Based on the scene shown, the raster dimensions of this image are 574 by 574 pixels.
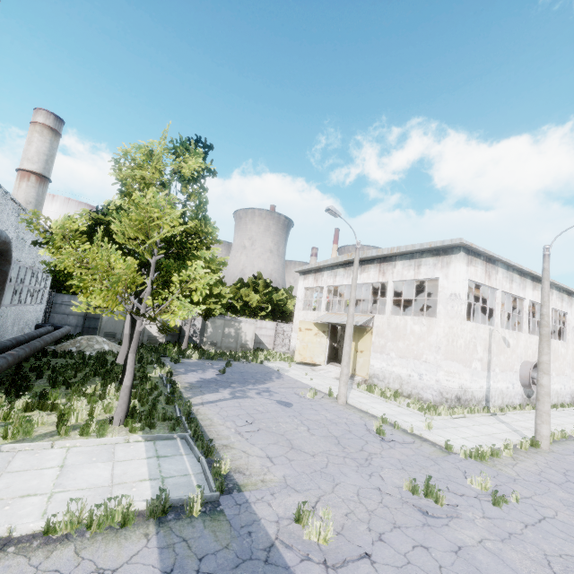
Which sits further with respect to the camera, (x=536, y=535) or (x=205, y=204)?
(x=205, y=204)

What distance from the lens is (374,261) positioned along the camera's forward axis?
77.6ft

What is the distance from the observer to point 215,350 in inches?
1038

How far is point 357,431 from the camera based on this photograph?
11.3 m

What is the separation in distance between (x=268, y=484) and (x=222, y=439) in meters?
2.61

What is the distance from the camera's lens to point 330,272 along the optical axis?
93.8 ft

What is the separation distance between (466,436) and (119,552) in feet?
44.2

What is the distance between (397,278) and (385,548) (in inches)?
712

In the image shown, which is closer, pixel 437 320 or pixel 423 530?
pixel 423 530

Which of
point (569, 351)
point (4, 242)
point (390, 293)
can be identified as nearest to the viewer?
point (4, 242)

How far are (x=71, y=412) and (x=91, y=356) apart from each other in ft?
32.5

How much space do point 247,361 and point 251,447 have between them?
16.7 metres

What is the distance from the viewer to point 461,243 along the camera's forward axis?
56.4 ft

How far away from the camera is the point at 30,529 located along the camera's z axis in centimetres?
456

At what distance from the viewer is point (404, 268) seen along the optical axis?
20953 mm

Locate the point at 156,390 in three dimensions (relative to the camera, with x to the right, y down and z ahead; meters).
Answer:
(-5.94, 4.71, 13.06)

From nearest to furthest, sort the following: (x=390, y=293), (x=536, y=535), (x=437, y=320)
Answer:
(x=536, y=535) < (x=437, y=320) < (x=390, y=293)

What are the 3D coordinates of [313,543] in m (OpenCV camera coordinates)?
(0.48, 4.62, 5.16)

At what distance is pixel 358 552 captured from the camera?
196 inches

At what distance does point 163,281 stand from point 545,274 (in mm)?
16254

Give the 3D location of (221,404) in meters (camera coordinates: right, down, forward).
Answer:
(-2.80, 5.08, 12.35)

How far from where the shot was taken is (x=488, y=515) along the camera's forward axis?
6.79 m

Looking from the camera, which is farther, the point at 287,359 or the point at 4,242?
the point at 287,359
